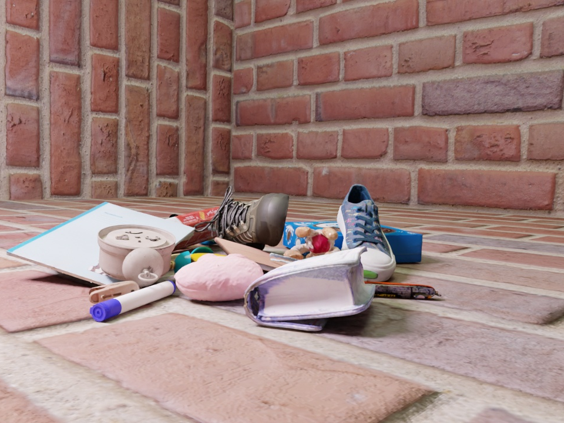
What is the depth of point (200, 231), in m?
1.05
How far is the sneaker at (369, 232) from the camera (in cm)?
88.6
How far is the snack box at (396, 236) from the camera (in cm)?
107.2
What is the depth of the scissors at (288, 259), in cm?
74.8
